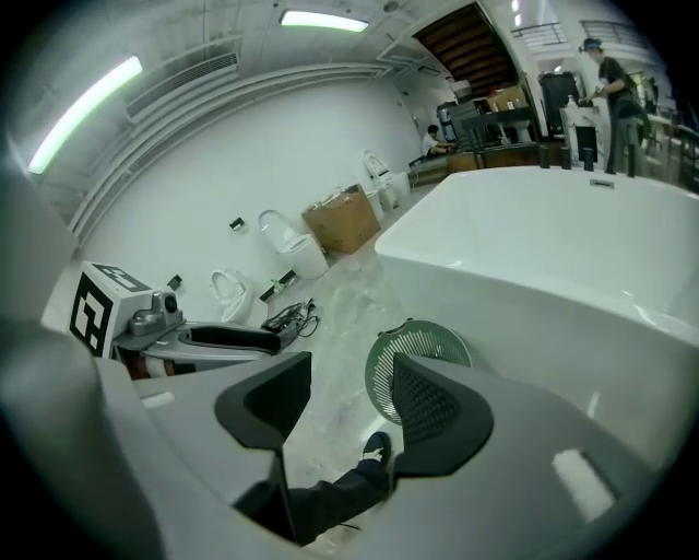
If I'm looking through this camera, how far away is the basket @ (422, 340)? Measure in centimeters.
57.0
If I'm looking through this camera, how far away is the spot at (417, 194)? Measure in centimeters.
243.8
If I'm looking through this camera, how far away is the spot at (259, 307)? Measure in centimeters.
173.3
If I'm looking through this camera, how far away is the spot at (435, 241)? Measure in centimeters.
62.7
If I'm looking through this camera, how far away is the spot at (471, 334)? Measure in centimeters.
37.2
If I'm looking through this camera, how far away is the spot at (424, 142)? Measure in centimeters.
294.0
